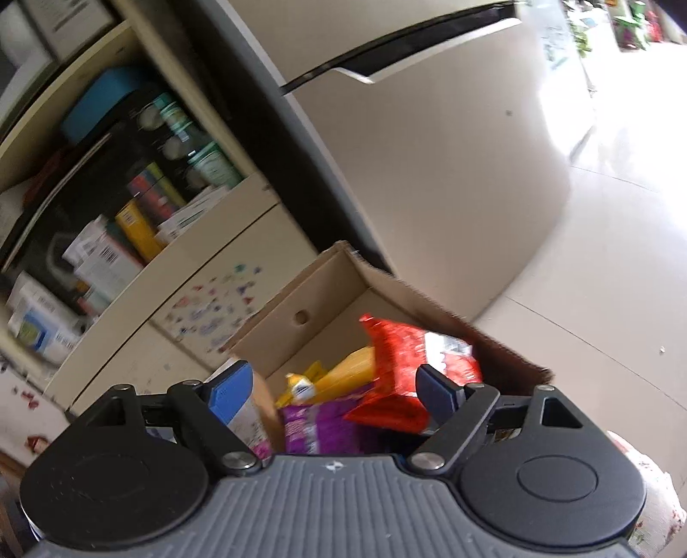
Tell me the distance between the surface at (296, 381) and the surface at (204, 198).
I'd say 11.4in.
Determine the distance from the surface at (96, 379) to the surface at (588, 157).
About 57.9in, straight-line.
which one is more distant the surface at (296, 381) or the surface at (561, 102)
The surface at (561, 102) is deeper.
Please give distance of the surface at (254, 152) from the surface at (538, 187).
It comes to 22.8in.
